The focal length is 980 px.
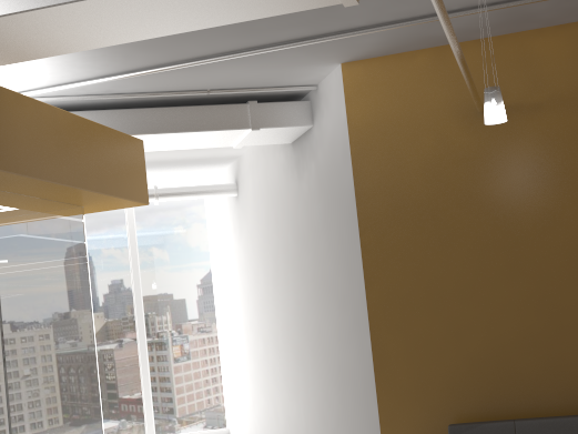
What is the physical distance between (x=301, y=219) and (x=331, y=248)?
117cm

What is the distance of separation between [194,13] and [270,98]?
4.80 metres

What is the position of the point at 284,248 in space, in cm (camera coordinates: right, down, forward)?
(-6, 41, 1299)

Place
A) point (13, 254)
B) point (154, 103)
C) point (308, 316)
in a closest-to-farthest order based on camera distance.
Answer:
point (13, 254) → point (154, 103) → point (308, 316)

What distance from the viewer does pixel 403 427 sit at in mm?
9856

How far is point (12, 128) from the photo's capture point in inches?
311

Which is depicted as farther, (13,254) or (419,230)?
(419,230)

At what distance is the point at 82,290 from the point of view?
9779 millimetres

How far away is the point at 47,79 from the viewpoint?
381 inches

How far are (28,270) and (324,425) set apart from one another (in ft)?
15.0

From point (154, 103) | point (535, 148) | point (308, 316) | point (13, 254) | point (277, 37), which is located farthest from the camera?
point (308, 316)

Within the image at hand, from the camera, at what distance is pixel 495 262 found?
9.75m

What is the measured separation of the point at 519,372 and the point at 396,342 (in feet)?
4.05

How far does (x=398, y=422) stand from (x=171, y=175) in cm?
760

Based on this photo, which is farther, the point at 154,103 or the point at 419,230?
the point at 154,103

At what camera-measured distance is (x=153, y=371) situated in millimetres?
17368

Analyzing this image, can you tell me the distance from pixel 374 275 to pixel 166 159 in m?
5.57

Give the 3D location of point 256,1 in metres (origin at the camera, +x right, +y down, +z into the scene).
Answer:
(-0.22, -1.43, 6.61)

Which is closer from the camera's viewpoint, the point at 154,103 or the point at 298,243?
the point at 154,103

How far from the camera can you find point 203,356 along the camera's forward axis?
17.6m

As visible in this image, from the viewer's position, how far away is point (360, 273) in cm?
1018

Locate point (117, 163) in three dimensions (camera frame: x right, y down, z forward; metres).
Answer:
(-1.72, -0.53, 9.81)

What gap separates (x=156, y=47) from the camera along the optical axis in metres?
9.03
